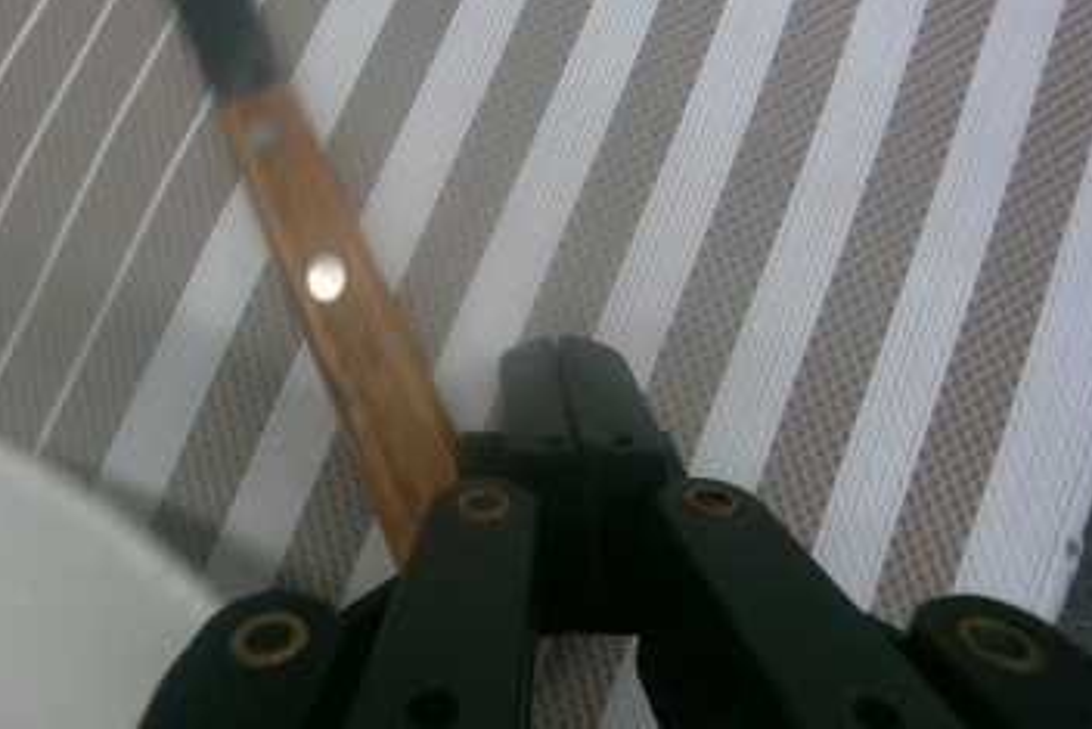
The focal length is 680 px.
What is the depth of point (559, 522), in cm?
7.6
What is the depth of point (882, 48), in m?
0.121
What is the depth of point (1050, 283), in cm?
11.4
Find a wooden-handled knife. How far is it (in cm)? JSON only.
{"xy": [342, 314], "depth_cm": 8.9}
